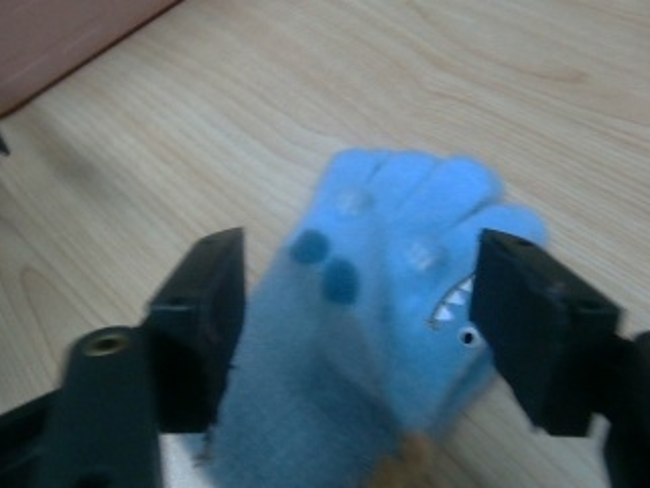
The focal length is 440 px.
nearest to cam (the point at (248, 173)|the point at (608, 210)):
the point at (608, 210)
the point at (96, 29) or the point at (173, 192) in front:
the point at (173, 192)
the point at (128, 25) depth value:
245 mm
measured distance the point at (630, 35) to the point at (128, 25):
256 mm
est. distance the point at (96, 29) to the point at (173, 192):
117 mm
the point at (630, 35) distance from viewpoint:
204 mm
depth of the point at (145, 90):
224 mm
